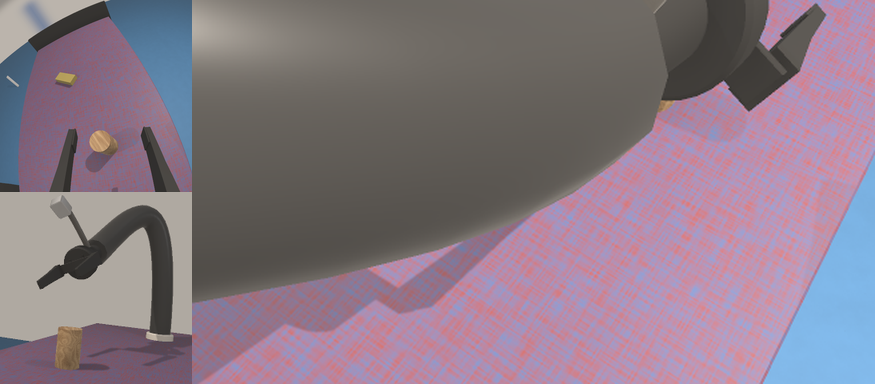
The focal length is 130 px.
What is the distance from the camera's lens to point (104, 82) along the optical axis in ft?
1.32

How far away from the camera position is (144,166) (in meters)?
0.23

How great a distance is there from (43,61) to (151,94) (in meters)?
0.59

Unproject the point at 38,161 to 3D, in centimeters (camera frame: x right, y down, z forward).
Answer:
(-18.5, 20.7, 33.9)

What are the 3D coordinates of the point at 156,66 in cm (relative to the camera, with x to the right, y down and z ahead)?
(74.4, -36.5, 141.0)

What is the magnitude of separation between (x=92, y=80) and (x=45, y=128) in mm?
227

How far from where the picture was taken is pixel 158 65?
1413 mm

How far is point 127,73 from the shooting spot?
15.23 inches

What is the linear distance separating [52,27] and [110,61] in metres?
0.49

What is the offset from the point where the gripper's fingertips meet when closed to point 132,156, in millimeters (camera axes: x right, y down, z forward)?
(66, 94, 109)

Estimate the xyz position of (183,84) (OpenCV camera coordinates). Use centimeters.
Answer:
(95.3, -13.1, 116.0)

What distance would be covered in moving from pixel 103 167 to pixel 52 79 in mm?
402

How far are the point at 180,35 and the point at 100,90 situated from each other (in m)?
1.97

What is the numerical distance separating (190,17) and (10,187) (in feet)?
13.33

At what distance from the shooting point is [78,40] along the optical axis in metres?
0.62

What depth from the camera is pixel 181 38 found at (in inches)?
58.86

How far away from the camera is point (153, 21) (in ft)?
6.40

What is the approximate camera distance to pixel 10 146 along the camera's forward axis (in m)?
1.65

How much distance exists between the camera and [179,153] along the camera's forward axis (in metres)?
0.22

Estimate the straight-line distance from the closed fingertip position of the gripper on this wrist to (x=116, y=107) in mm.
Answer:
197

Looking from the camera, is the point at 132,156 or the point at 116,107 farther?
the point at 116,107
